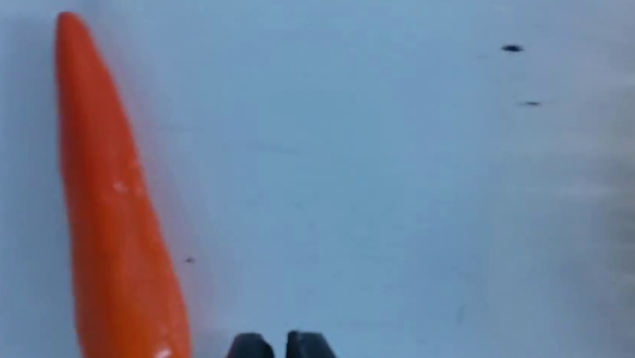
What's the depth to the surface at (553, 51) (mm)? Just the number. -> 250
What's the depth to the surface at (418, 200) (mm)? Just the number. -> 259
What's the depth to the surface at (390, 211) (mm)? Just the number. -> 260
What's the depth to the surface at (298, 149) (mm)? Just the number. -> 261
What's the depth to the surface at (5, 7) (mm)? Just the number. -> 266
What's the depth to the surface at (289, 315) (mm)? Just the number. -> 267
